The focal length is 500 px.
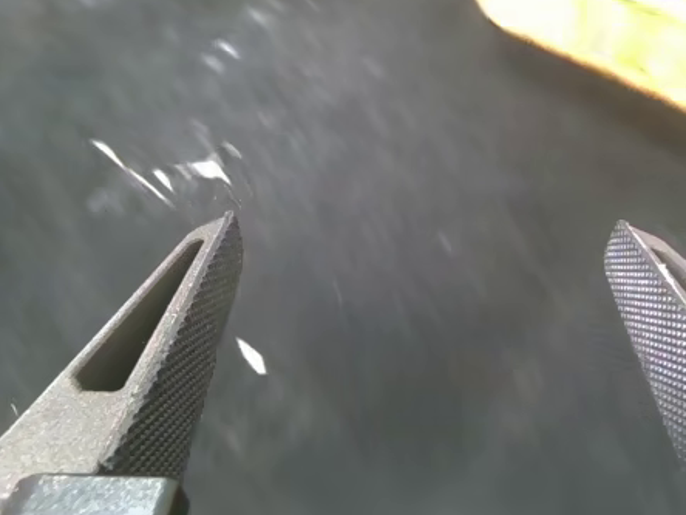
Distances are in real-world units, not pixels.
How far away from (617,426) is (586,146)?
0.157 m

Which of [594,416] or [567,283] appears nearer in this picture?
[594,416]

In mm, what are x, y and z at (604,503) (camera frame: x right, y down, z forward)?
(127, 119, 231)

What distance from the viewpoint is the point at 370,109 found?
0.339 m

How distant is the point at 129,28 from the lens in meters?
0.435

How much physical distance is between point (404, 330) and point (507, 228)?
8.5 centimetres

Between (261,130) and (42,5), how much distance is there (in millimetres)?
280

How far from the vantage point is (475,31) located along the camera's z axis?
0.331 metres

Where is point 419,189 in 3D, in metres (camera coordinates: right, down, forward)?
(0.048, -0.042, 0.311)

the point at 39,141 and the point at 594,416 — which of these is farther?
the point at 39,141

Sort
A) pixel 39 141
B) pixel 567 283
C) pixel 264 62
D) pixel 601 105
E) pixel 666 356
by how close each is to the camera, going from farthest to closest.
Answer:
pixel 39 141 > pixel 264 62 > pixel 601 105 > pixel 567 283 > pixel 666 356

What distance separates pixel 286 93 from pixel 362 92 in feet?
0.187

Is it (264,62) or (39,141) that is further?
(39,141)

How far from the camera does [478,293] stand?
28.0cm

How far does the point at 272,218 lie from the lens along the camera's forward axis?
337 mm

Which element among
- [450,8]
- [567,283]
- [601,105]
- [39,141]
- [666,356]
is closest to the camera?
[666,356]

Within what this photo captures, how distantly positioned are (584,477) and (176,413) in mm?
221

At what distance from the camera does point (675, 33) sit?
0.769ft

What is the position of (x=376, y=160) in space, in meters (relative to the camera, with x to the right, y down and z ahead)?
(0.022, -0.063, 0.326)

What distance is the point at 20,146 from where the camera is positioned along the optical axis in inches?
16.81

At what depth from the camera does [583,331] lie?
0.257 meters

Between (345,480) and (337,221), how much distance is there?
5.98 inches

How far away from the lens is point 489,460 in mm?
253
